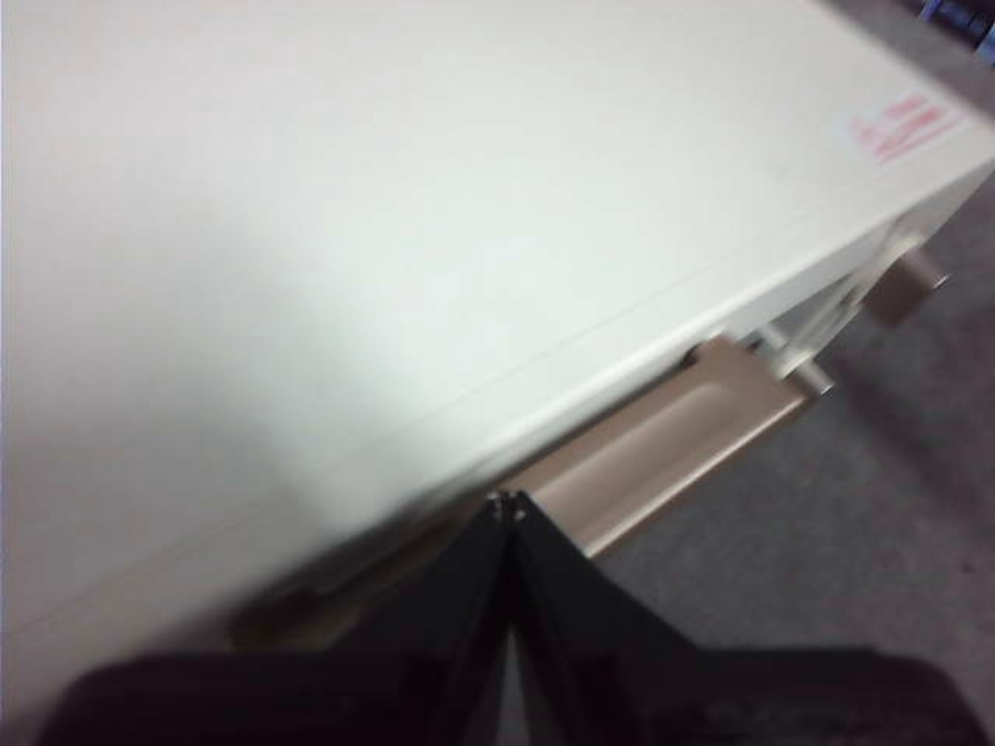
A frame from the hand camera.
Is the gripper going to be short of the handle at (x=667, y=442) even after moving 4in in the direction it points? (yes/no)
no

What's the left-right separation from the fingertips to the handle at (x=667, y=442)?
right by 36mm

